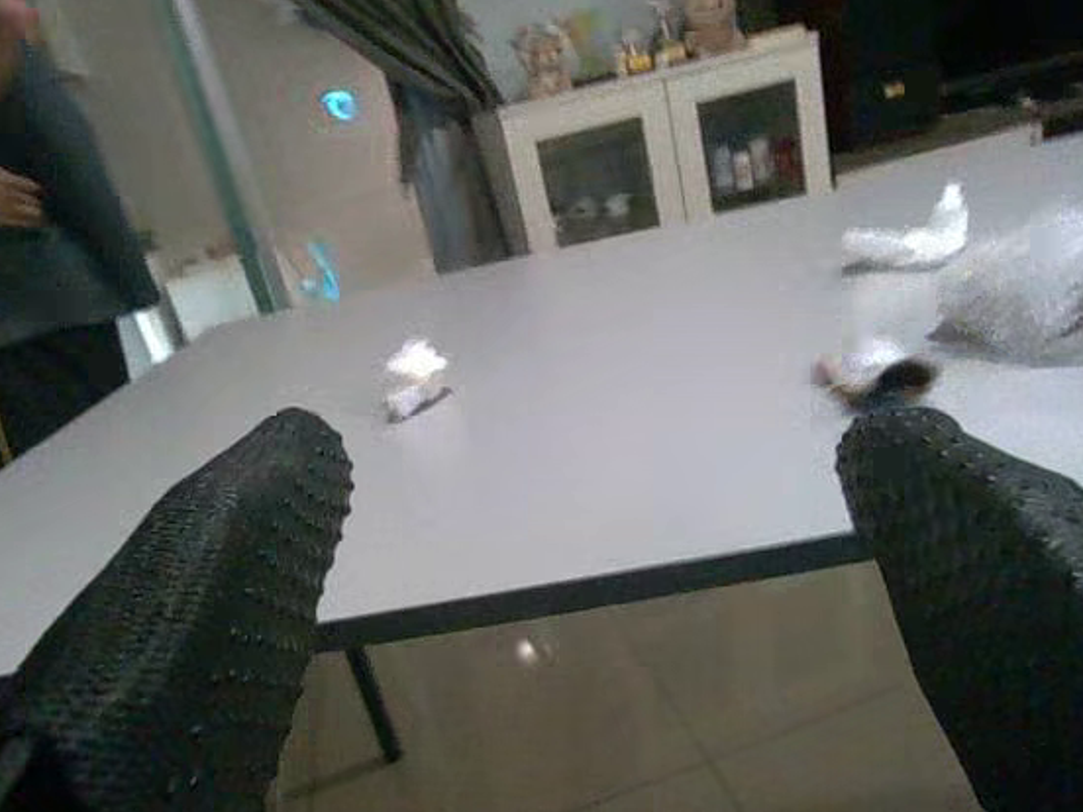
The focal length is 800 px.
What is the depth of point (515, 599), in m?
0.302
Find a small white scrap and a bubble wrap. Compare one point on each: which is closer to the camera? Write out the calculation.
Small white scrap: at (927, 246), depth ≈ 56.2 cm
Bubble wrap: at (1044, 291), depth ≈ 38.0 cm
Depths: 38.0 < 56.2
Answer: bubble wrap
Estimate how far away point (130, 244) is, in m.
0.904
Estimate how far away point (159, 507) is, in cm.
7.5
